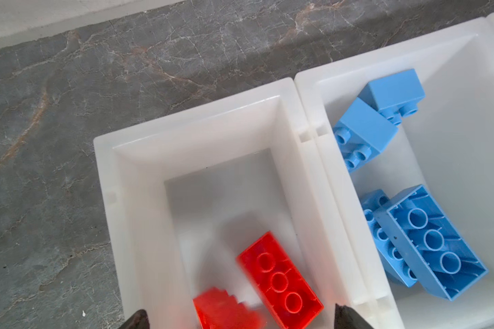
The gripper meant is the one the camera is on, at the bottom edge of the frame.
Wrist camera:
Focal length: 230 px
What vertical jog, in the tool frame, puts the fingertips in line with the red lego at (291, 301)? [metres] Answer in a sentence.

The up/down offset of the red lego at (291, 301) from the tool axis, in the gripper's own frame, is 0.052m down.

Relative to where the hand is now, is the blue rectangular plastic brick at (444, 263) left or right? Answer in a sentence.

In this image, the blue rectangular plastic brick at (444, 263) sits on the gripper's right.

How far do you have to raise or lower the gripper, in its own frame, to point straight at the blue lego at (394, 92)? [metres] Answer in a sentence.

The up/down move of the end effector in its own frame that lines it up with the blue lego at (394, 92) is 0.076m up.

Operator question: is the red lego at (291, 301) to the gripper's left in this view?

no

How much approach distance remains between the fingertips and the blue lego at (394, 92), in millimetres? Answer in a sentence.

To be level with the blue lego at (394, 92), the gripper must still advance 93mm.

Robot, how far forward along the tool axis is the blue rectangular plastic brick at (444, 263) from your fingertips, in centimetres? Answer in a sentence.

Counting only the direction the gripper points, the blue rectangular plastic brick at (444, 263) is ahead of the jaw tips by 5.2cm.

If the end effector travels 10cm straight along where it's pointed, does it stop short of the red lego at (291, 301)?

no

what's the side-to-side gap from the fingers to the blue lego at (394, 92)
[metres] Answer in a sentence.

The left-right offset of the blue lego at (394, 92) with respect to the end effector is 0.095m right.

